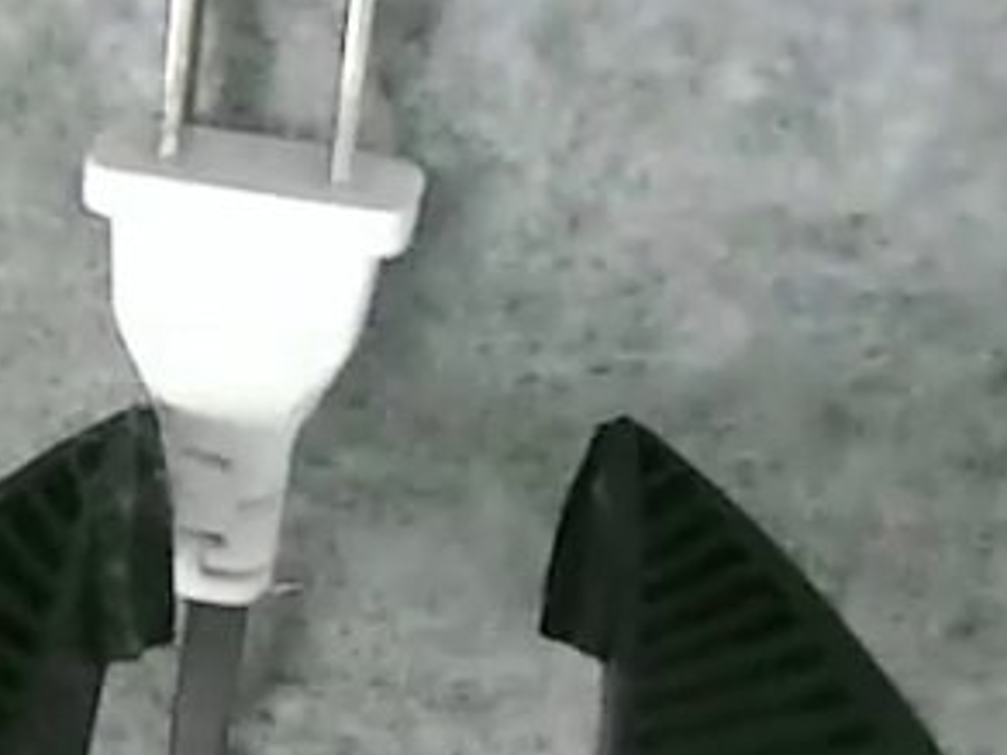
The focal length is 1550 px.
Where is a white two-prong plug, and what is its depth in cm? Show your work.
Position in the image: (256, 236)
Edge pixels: (110, 223), (363, 325)
Span in the image = sqrt((363 - 110)^2 + (325 - 223)^2) = 273 px
Physical span ≈ 2.0 cm
Depth = focal length * physical span / span in the image = 1550 * 2.0 / 273 = 11.4 cm
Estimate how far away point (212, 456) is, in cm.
12.1
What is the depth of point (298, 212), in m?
0.111
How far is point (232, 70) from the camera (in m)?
0.119
